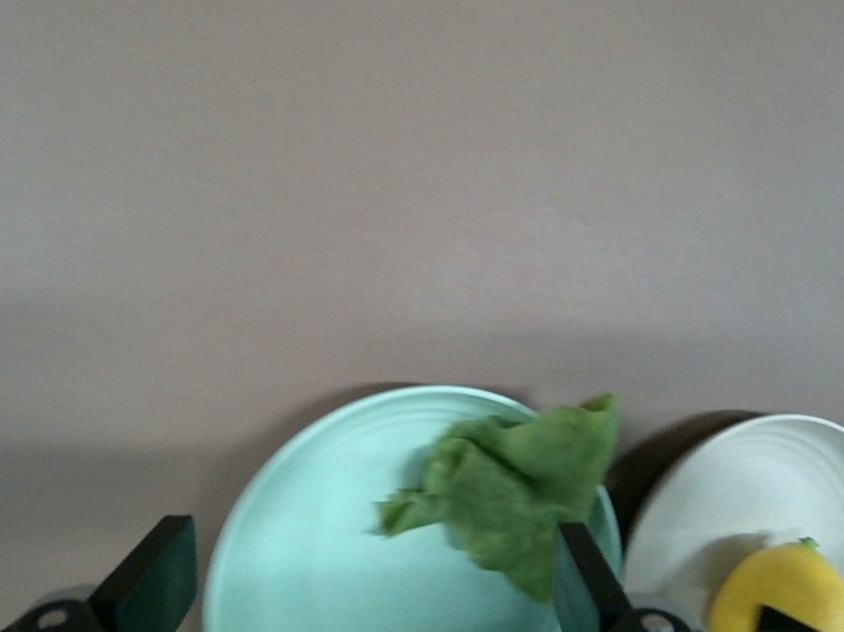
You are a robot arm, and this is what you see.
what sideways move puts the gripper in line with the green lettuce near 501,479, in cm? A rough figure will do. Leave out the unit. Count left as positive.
-5

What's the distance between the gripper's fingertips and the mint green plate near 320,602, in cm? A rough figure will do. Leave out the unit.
15

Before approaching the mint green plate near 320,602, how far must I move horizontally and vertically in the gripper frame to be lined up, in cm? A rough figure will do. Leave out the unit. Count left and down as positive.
3, 8

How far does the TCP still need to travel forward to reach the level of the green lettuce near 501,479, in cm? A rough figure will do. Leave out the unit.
12

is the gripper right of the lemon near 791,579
Nope.

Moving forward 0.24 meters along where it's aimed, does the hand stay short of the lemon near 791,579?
Nope.

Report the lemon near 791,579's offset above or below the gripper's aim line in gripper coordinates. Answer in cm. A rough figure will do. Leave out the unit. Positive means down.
9

